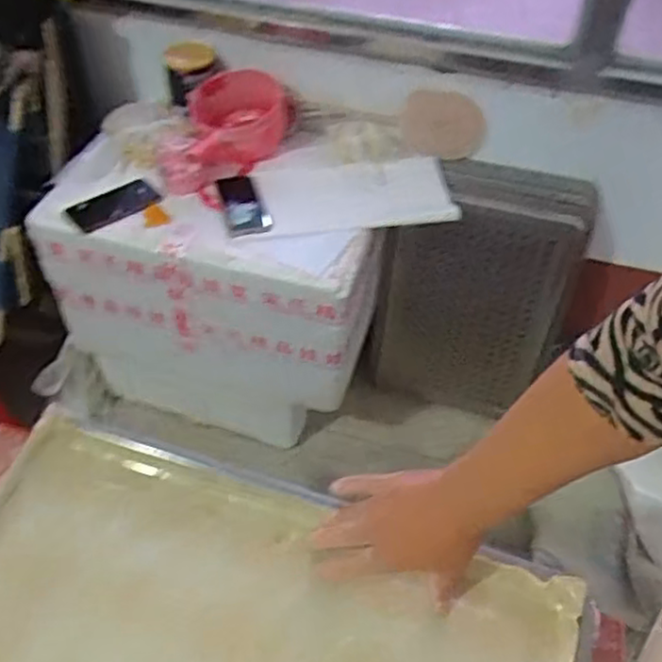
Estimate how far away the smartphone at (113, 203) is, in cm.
124.3
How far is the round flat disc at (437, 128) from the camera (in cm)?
134.4
